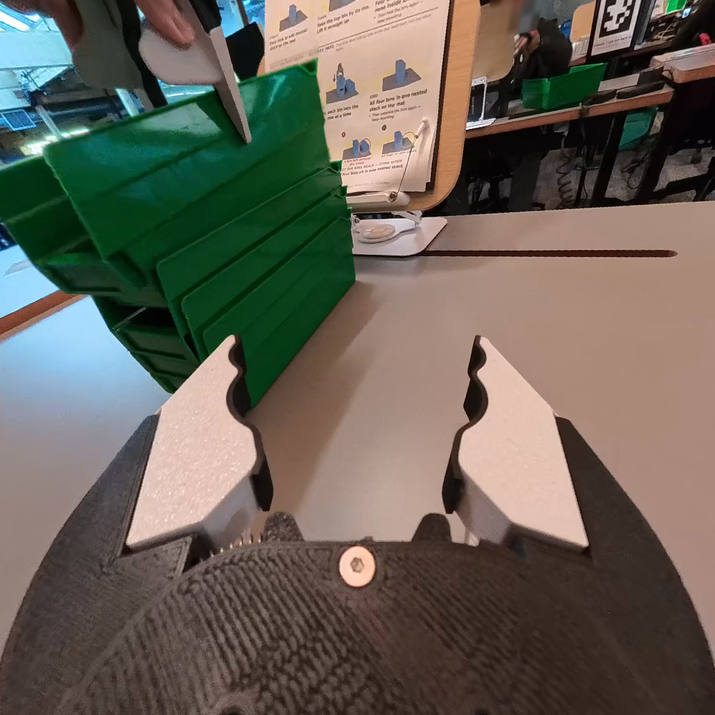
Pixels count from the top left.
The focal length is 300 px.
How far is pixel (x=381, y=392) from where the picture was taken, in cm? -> 28.4 centimetres
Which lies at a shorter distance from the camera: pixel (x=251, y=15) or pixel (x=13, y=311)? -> pixel (x=13, y=311)
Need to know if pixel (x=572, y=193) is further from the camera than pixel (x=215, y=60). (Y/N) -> Y
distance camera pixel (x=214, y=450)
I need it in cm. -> 7.4 centimetres
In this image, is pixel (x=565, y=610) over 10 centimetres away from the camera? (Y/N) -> N
